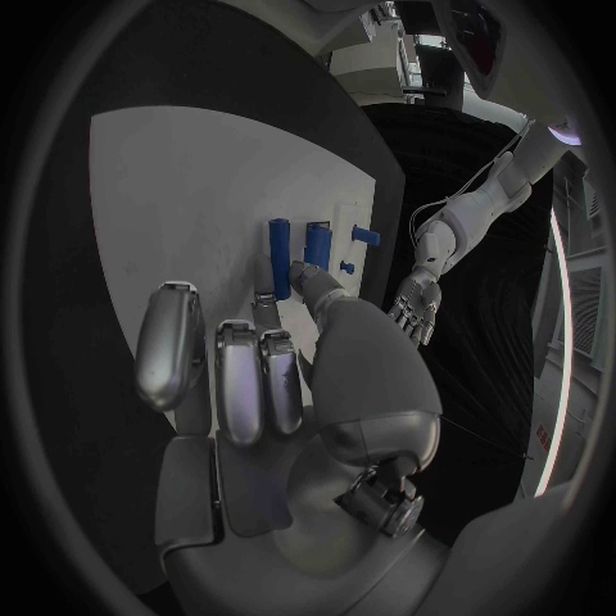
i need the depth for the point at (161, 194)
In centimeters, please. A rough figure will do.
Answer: Close to 7 centimeters.
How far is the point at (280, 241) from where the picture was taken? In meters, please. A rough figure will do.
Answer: 0.13 meters from the camera.
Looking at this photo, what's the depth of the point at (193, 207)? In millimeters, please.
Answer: It's about 89 millimeters away.
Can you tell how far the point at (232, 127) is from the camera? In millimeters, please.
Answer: That's 90 millimeters.
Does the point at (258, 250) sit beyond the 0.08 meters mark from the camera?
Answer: Yes.
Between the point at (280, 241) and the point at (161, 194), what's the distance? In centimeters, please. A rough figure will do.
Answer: I get 9 centimeters.
